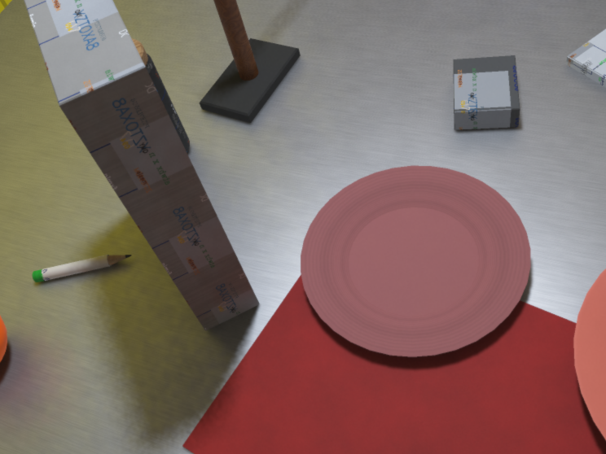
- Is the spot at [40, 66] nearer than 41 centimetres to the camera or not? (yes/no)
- no
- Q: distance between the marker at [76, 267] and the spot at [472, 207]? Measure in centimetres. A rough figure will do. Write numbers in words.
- forty centimetres
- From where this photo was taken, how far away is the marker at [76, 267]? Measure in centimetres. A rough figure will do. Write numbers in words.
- seventy-one centimetres
